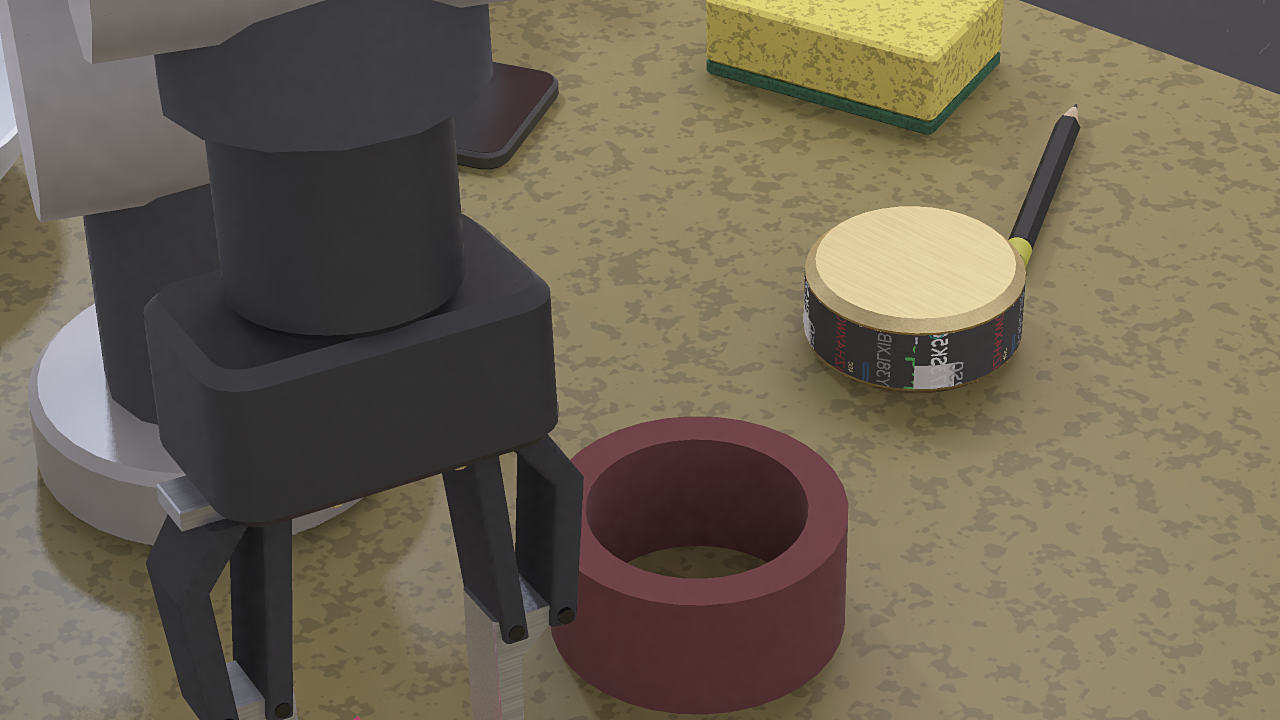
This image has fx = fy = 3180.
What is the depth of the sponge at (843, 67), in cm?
139.6
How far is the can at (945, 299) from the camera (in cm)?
120.5
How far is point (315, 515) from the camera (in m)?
1.146
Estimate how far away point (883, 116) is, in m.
1.372
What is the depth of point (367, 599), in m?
1.122
